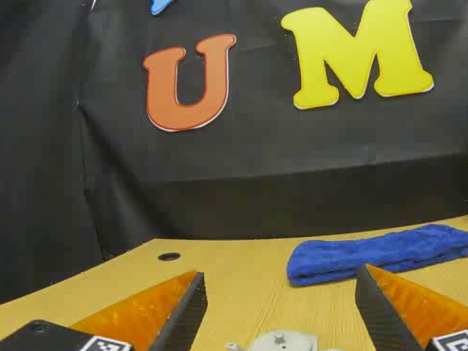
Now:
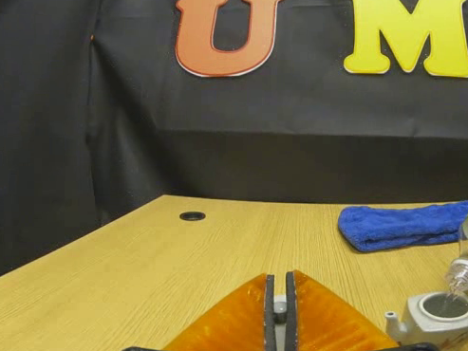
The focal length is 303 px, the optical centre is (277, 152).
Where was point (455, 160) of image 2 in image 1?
[423, 181]
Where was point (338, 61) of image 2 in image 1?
[289, 99]
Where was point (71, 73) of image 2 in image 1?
[64, 137]
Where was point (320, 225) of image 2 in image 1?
[277, 260]
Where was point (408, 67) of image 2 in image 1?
[358, 93]
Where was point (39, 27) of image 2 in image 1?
[28, 101]
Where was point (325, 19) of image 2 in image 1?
[272, 58]
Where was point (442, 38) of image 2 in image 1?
[391, 55]
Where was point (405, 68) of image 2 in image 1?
[355, 95]
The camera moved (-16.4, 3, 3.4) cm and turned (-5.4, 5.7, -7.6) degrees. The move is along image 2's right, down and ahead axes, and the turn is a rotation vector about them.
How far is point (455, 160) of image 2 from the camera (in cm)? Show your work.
Match in image 1: (423, 181)
Lens distortion: too large to triangulate
Depth ≈ 63.5 cm
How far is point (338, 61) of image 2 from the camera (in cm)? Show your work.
Match in image 1: (289, 99)
Lens distortion: too large to triangulate
Depth ≈ 67.3 cm
